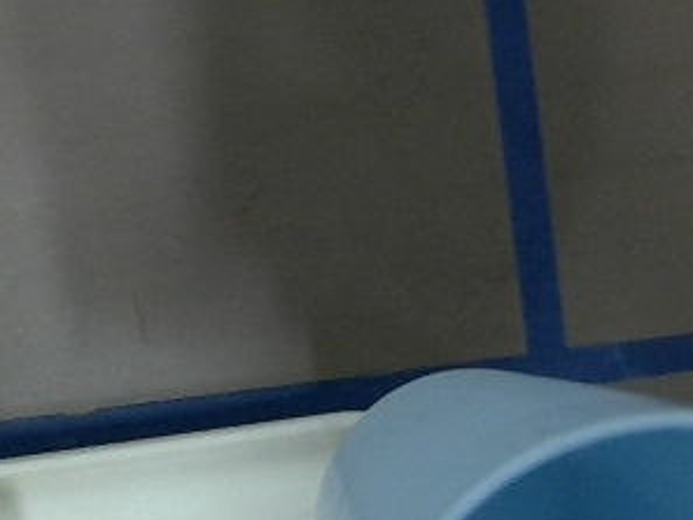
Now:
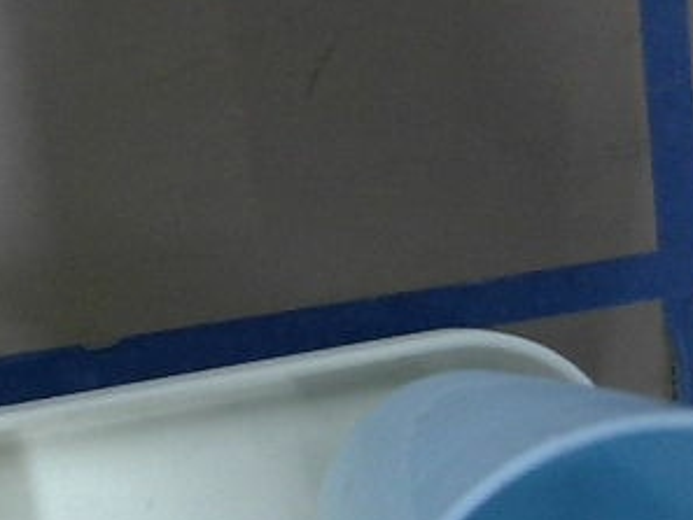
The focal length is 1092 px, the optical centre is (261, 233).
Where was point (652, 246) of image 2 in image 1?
[522, 349]
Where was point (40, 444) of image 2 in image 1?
[30, 490]
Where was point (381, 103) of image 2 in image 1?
[300, 233]
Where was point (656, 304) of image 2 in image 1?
hidden
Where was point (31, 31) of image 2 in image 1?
[33, 175]
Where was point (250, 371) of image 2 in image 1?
[195, 440]
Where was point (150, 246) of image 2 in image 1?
[120, 338]
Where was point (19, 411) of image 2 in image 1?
[15, 464]
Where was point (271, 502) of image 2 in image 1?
out of view
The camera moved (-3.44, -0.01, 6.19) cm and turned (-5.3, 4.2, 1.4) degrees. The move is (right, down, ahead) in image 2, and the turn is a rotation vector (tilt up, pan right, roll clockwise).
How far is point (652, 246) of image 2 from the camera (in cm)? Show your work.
In image 1: (522, 349)
Lens distortion: small
With the camera's turn undone = (522, 349) rotated by (5.3, -4.2, -1.4) degrees = (439, 241)
Shift in x = 439 − 652 = -213 px
Pixels from centre = 439 − 261 = 178 px
Depth = (focal length × move right − pixels from centre × move ahead) ÷ shift = (1092 × (-3.44) − 178 × 6.19) ÷ (-213) = (-3756.48 − 1101.82) ÷ (-213) = -4858.3 ÷ (-213) = 22.8 cm
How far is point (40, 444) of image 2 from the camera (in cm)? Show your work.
In image 1: (30, 490)
Lens distortion: small
With the camera's turn undone = (30, 490) rotated by (5.3, -4.2, -1.4) degrees = (-45, 395)
Shift in x = -45 − 40 = -85 px
Pixels from centre = -45 − 261 = -306 px
Depth = (focal length × move right − pixels from centre × move ahead) ÷ shift = (1092 × (-3.44) − (-306) × 6.19) ÷ (-85) = (-3756.48 − (-1894.14)) ÷ (-85) = -1862.34 ÷ (-85) = 21.9 cm
